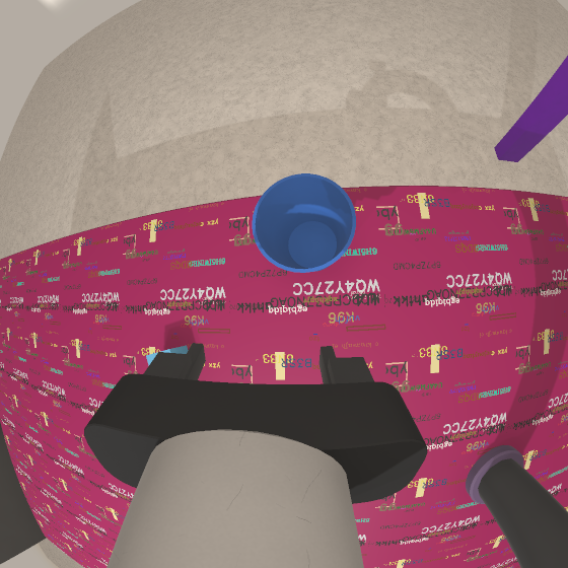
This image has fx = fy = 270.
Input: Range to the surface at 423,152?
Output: 1159mm.
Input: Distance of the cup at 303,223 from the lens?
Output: 310mm.
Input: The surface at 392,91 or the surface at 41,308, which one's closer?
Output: The surface at 41,308.
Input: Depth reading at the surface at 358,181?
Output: 1212mm.
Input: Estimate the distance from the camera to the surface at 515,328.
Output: 251mm.
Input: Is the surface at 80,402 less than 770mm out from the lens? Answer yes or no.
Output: Yes.
